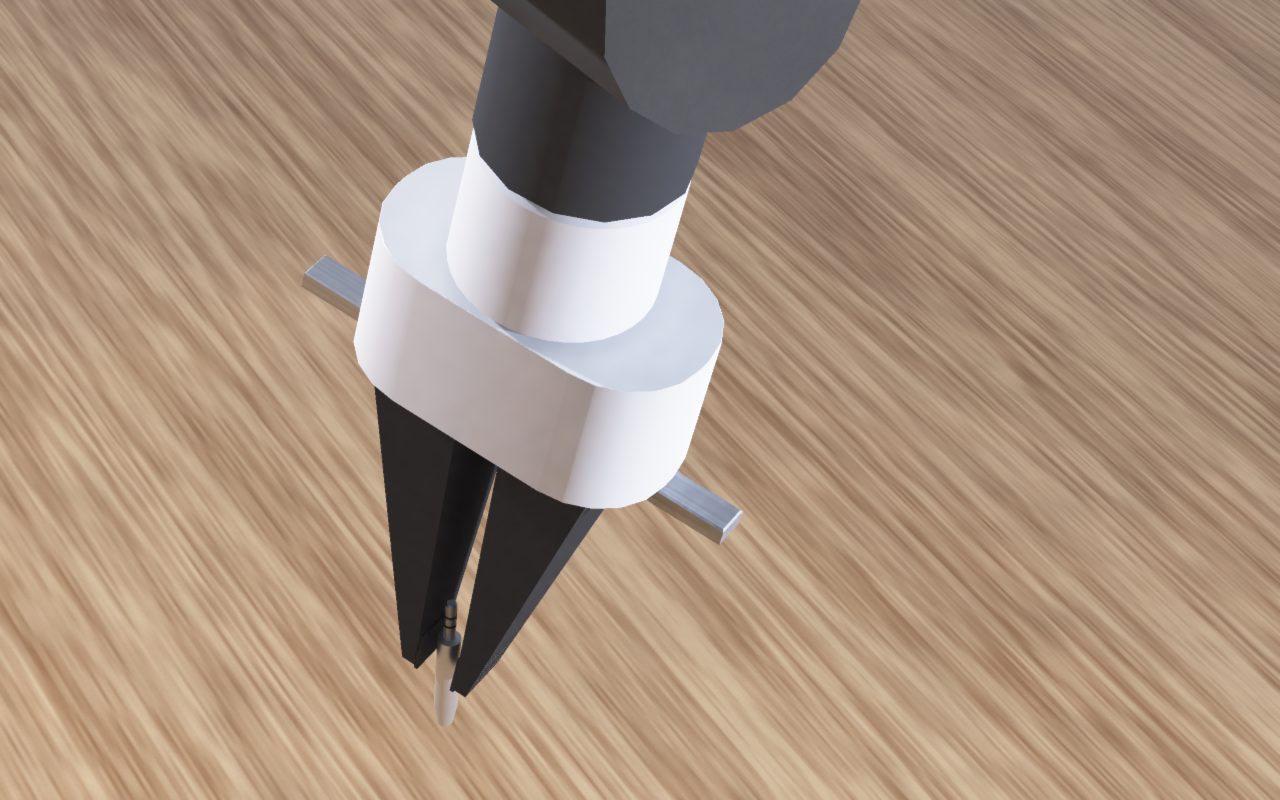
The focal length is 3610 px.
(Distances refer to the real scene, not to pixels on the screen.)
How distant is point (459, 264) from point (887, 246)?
3.262ft

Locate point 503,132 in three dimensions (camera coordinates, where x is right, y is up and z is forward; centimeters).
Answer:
(-3.2, 6.3, 84.8)

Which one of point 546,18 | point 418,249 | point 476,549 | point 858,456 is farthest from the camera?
point 858,456

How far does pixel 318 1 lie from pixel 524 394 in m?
1.129

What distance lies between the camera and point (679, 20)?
2.590ft

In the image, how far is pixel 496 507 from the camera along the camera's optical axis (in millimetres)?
941

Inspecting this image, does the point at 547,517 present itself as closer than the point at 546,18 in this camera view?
No

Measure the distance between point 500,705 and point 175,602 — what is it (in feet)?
0.432

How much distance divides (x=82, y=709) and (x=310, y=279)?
0.401 metres

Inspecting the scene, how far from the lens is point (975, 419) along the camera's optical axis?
1.700 m

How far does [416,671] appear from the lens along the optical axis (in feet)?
4.534

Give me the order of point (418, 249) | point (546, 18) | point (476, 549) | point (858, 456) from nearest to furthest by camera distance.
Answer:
point (546, 18), point (418, 249), point (476, 549), point (858, 456)

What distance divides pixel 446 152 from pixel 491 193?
0.986 m

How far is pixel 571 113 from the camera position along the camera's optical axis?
2.723 feet

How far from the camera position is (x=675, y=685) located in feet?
4.648

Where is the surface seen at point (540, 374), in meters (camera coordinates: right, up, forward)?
(-0.024, 0.006, 0.887)

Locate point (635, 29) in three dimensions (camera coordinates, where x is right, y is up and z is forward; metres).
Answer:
(-0.001, 0.080, 0.783)

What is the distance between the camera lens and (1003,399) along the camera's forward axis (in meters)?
1.728

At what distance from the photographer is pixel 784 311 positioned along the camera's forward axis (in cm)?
176.1

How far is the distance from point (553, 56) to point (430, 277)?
92 mm

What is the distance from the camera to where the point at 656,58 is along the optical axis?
0.791 meters

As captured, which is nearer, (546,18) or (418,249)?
(546,18)

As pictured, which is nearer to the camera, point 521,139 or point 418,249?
point 521,139
